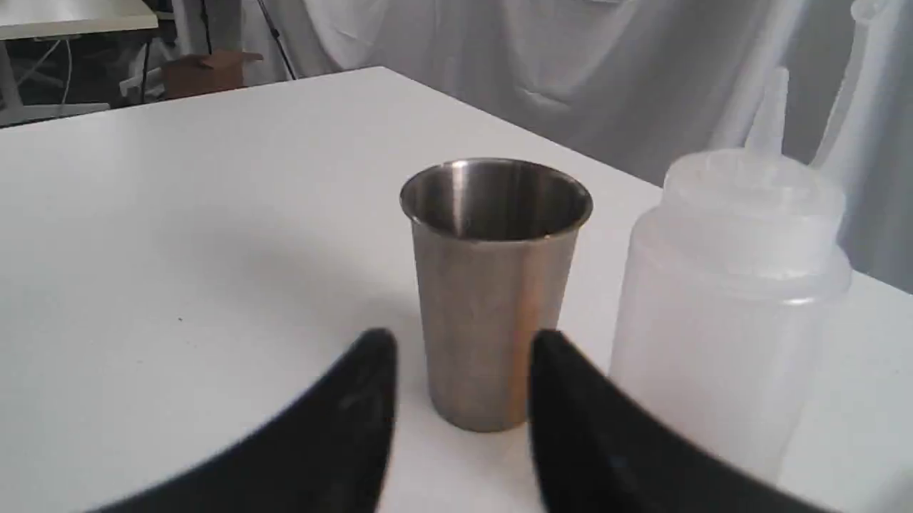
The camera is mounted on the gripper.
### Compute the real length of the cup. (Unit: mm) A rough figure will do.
135

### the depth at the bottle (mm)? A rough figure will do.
199

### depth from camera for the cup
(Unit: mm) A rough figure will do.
272

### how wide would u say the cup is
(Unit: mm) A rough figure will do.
72

